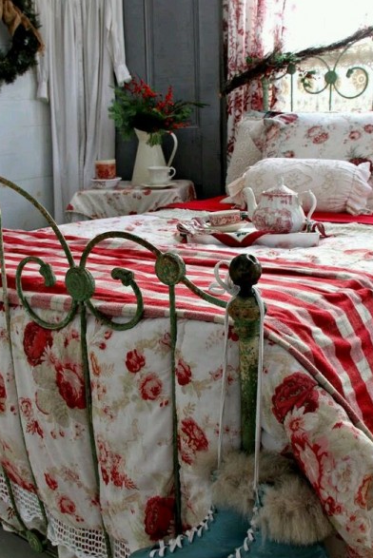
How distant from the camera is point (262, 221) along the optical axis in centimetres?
224

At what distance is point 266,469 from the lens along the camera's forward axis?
1.22 metres

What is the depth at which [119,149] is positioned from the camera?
12.8 feet

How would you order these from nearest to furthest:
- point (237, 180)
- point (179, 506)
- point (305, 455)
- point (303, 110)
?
point (305, 455), point (179, 506), point (237, 180), point (303, 110)

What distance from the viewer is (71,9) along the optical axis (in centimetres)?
373

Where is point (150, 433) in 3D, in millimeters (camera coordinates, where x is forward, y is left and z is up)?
(1382, 66, -288)

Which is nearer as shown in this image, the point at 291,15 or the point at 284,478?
the point at 284,478

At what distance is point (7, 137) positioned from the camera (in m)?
3.71

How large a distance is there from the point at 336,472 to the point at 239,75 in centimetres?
261

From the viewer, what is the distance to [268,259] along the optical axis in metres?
1.93

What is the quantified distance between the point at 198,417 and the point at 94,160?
8.91 ft

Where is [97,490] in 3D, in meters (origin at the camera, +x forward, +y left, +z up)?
(1.52, 0.18, -0.43)

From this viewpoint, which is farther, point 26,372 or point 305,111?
point 305,111

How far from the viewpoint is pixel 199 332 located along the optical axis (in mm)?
1318

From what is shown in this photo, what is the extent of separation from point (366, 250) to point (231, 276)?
0.90m

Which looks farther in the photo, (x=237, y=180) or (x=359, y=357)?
(x=237, y=180)

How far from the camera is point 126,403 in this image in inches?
55.3

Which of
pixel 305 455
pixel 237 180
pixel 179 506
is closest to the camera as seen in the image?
pixel 305 455

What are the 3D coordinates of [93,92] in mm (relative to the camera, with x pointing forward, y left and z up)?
(3804, 471, 948)

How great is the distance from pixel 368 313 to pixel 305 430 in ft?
1.46

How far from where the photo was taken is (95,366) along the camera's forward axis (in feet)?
4.75

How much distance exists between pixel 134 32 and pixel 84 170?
2.41 ft

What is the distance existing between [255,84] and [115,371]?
2.36 metres
